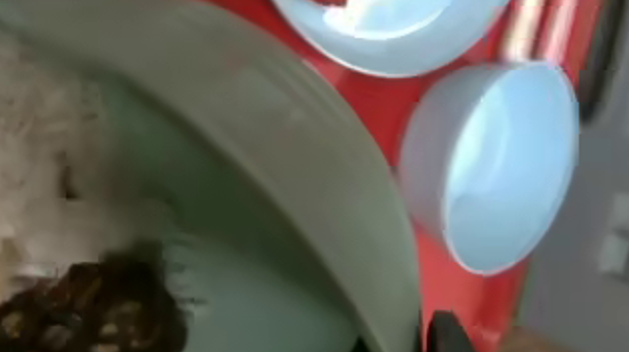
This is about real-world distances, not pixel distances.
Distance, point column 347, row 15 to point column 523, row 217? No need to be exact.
Just about 17 centimeters.
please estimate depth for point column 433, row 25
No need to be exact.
It's about 32 centimeters away.
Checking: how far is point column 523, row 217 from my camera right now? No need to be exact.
It's roughly 37 centimeters from the lens.
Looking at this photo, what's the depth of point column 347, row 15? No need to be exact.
Point column 347, row 15 sits about 29 centimeters away.
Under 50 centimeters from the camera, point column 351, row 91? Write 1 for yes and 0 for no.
1
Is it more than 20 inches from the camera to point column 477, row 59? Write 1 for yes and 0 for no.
0
